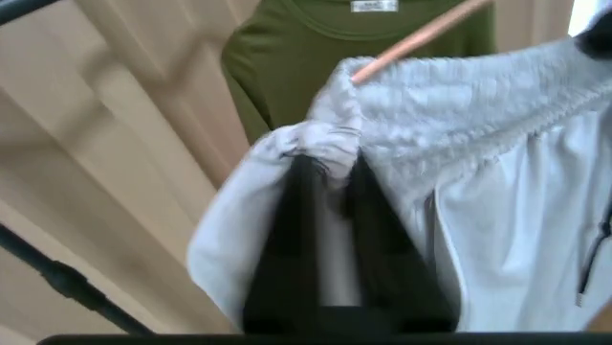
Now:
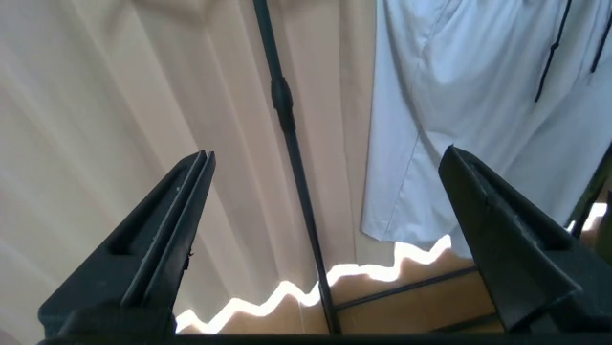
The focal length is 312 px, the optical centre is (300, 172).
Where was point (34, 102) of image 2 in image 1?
out of view
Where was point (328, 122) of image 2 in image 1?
[181, 228]
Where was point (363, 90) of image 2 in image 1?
[192, 202]
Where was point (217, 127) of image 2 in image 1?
[43, 291]
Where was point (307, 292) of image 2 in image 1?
out of view
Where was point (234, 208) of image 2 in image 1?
out of view
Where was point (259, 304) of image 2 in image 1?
out of view
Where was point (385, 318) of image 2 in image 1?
out of view
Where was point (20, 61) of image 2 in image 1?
out of view
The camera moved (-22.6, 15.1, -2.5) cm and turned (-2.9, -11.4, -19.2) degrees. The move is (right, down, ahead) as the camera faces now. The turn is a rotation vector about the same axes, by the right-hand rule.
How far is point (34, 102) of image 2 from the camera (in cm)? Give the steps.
In image 1: out of view, so can't triangulate
Depth by eye ≈ 64.5 cm
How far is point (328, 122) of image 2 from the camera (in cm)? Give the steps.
In image 1: (181, 228)
Lens distortion: small
With the camera's turn undone = (181, 228) rotated by (2.9, 11.4, 19.2) degrees = (239, 180)
Shift in x = 239 - 328 = -89 px
Pixels from centre = 239 - 300 = -61 px
Depth = (focal length * move right - pixels from centre * move ahead) / shift = (312 * (-22.6) - (-61) * (-2.5)) / (-89) = (-7051.2 - 152.5) / (-89) = -7203.7 / (-89) = 80.9 cm
